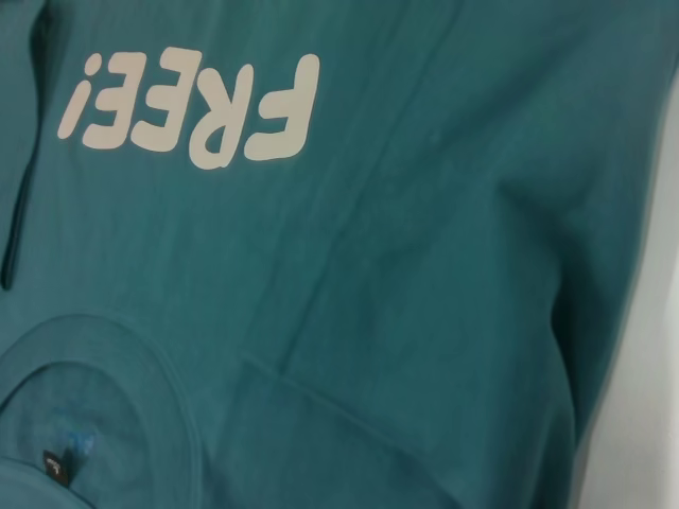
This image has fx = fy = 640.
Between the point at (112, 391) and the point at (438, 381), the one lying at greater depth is the point at (112, 391).
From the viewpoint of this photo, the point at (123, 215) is 326 millimetres away.
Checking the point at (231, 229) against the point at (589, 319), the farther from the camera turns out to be the point at (231, 229).
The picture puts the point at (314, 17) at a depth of 287 millimetres.
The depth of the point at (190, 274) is 294 millimetres.
